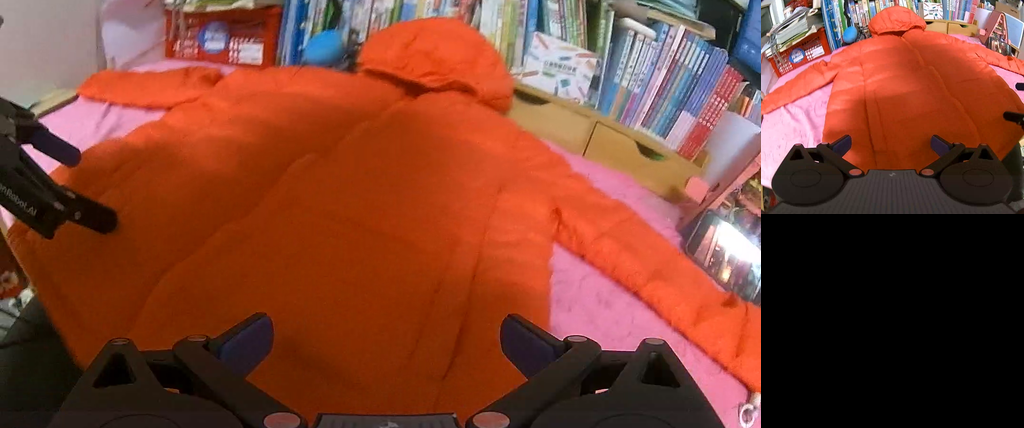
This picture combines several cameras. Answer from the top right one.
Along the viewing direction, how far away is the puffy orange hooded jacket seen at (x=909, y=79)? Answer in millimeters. about 240 mm
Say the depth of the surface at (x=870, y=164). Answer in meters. about 0.140 m
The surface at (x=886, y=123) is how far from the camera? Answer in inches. about 7.1 in
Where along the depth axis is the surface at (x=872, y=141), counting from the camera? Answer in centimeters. about 16.2 cm
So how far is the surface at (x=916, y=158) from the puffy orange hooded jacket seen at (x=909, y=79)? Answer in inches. about 6.1 in
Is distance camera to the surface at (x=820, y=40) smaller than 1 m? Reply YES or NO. YES
